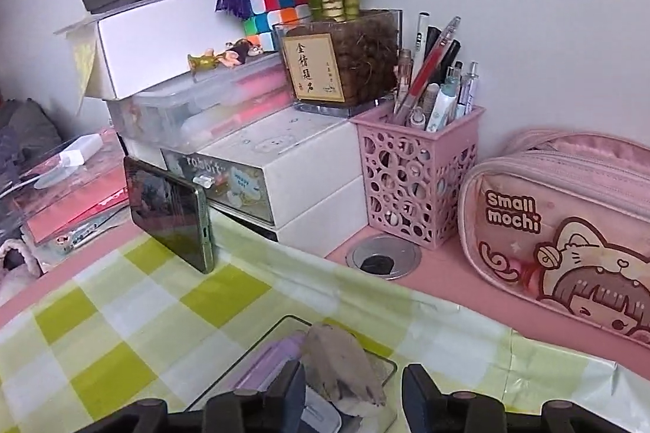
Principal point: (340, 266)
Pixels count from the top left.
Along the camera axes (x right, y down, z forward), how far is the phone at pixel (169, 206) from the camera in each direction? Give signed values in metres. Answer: [-0.154, -0.055, 0.348]
